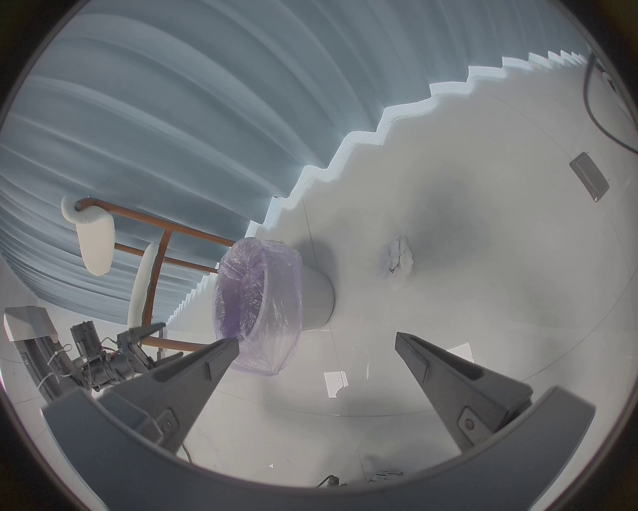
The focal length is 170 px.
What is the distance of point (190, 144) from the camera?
1.284 ft

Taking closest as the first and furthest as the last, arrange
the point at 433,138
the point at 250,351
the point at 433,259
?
1. the point at 250,351
2. the point at 433,259
3. the point at 433,138

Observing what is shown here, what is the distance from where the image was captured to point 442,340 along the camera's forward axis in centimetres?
27.4

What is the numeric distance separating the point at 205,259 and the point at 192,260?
73 millimetres

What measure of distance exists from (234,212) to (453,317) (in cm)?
88.5

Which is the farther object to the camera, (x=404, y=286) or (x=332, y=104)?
(x=332, y=104)

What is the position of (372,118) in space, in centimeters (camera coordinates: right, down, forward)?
(18.1, -45.4, 46.3)

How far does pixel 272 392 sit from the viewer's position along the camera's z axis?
1.621 feet

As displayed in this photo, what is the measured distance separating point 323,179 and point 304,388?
2.328 feet

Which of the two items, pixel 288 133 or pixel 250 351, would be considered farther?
pixel 288 133

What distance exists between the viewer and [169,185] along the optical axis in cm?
52.5

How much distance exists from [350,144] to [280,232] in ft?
1.451

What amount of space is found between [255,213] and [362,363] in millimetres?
705

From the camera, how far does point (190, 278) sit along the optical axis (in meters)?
1.085

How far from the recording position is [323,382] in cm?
40.1

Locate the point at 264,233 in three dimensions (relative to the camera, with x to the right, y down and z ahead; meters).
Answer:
(-0.239, -0.101, 0.749)

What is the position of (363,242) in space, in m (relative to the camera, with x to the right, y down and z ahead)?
(0.122, -0.035, 0.448)

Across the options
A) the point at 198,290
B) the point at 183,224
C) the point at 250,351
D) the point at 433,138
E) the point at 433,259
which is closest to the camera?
the point at 250,351

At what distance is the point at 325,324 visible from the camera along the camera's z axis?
1.492 ft

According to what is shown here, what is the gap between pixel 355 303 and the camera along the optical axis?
41.6 centimetres

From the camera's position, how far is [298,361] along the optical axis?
0.469 m

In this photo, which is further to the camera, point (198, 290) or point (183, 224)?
point (198, 290)

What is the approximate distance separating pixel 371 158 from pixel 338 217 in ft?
0.758
